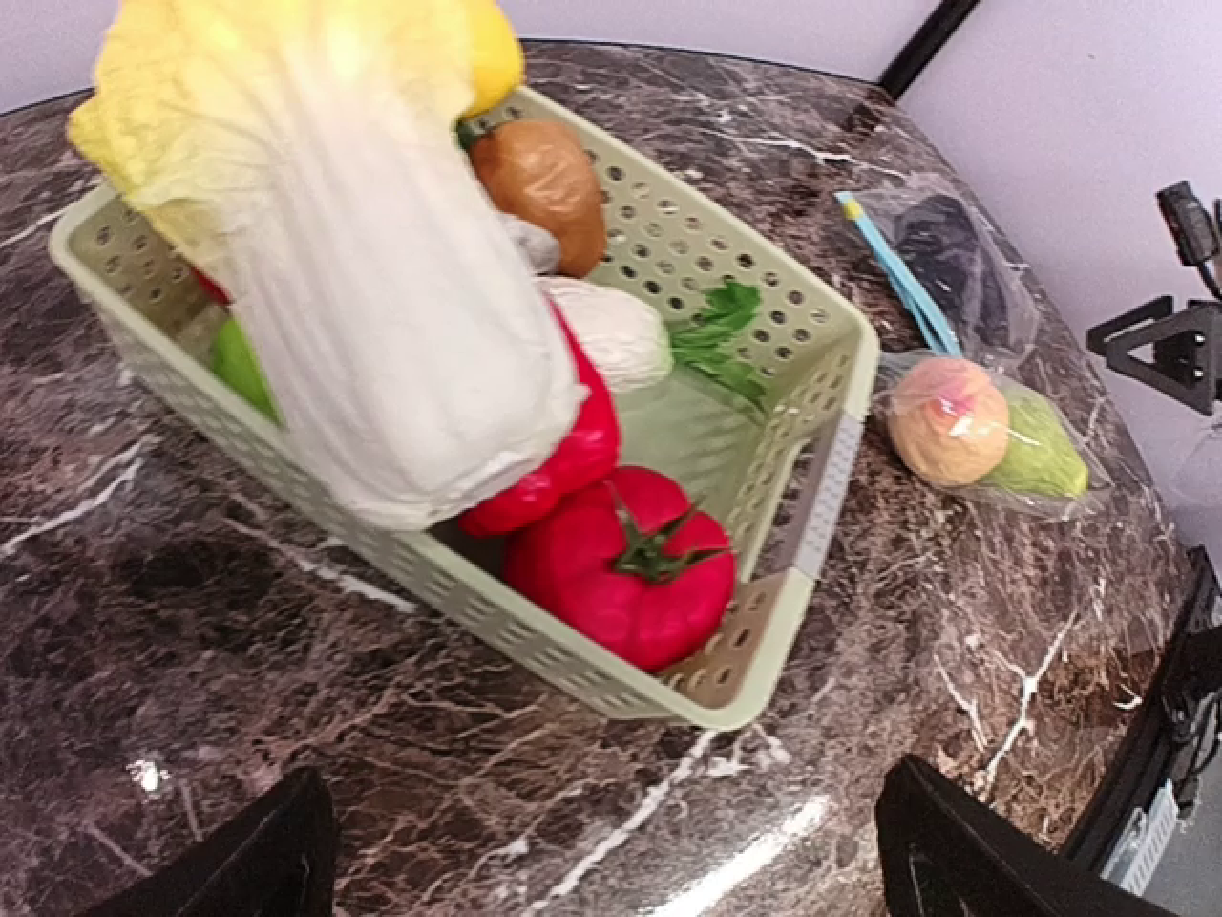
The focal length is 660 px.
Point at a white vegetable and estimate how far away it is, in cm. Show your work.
Position in the image: (621, 335)
Edges: (585, 281), (655, 381)
Apparent size = √((655 − 585)² + (381 − 281)²) = 122 px
Real size ≈ 5.4 cm
Distance from the camera = focal length × real size ÷ apparent size = 660 × 5.4 ÷ 122 = 29.2 cm
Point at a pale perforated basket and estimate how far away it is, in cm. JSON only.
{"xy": [676, 243], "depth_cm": 30.7}
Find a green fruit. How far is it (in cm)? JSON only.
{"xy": [1041, 463], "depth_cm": 34.1}
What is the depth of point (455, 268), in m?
0.133
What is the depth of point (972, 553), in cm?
37.2
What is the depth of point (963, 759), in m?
0.303
